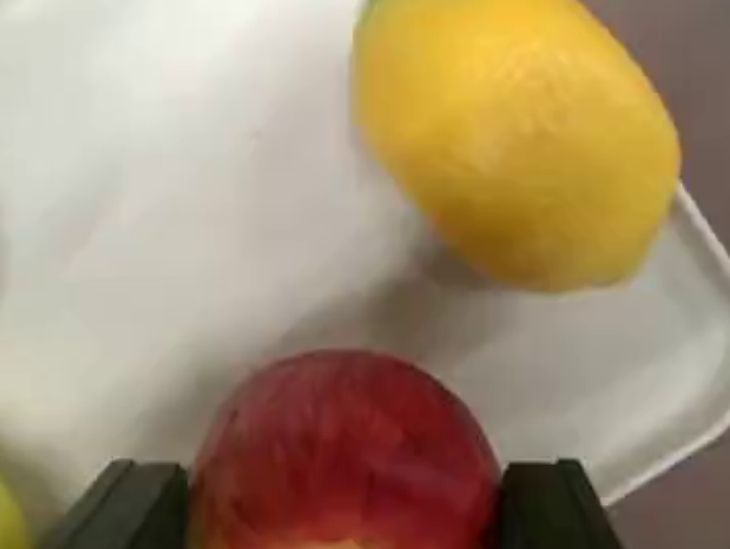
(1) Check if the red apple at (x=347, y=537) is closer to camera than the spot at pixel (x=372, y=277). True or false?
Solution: true
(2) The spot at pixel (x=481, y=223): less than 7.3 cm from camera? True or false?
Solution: false
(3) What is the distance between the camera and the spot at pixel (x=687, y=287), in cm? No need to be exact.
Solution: That's 22 cm.
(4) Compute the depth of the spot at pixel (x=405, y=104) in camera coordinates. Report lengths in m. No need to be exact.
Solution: Depth: 0.17 m.
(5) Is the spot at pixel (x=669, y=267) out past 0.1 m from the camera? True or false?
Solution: true
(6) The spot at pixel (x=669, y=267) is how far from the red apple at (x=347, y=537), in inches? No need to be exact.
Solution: My estimate is 5 in.
